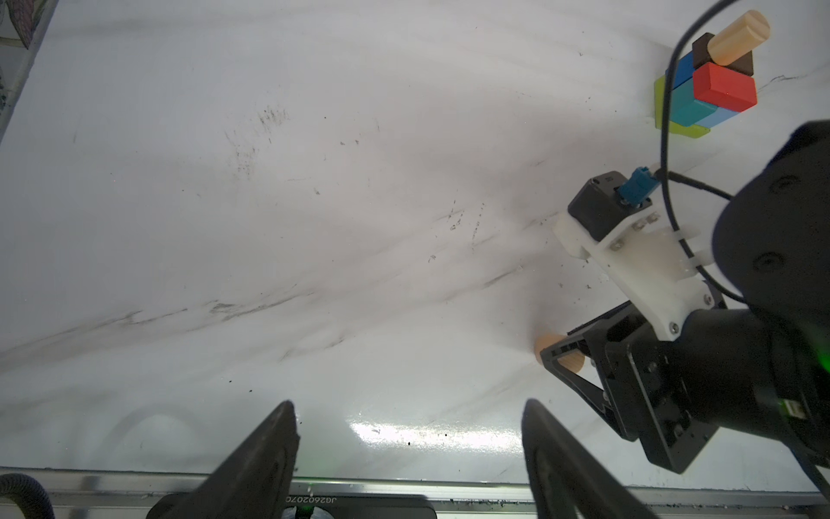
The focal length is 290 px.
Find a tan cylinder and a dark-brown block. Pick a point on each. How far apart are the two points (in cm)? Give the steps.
Tan cylinder: at (745, 35), depth ~ 27.1 cm
Dark-brown block: at (742, 65), depth ~ 30.1 cm
Offset in the image plane ~ 3.3 cm
Depth offset = 30.1 - 27.1 = 3.0 cm
Total distance = sqrt(offset in the image plane**2 + depth offset**2) = sqrt(3.3**2 + 3.0**2) = 4.5 cm
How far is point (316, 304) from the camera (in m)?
0.24
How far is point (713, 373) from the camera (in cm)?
14.1
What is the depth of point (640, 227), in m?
0.17
